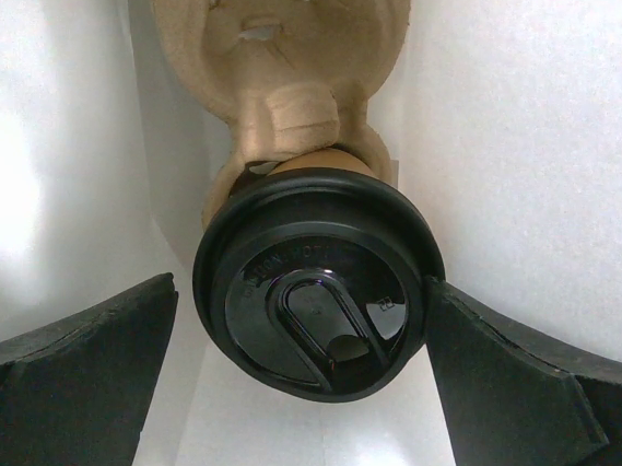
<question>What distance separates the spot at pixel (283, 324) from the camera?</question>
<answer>12.6 cm</answer>
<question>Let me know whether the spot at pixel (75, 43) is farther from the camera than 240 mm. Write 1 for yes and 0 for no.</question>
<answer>0</answer>
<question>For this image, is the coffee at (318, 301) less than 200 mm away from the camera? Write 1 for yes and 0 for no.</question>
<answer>1</answer>
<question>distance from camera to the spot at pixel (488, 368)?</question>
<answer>9.1 cm</answer>
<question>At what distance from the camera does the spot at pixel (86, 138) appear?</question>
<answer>20.1 cm</answer>
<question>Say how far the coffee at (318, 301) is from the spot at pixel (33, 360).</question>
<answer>7.2 cm</answer>
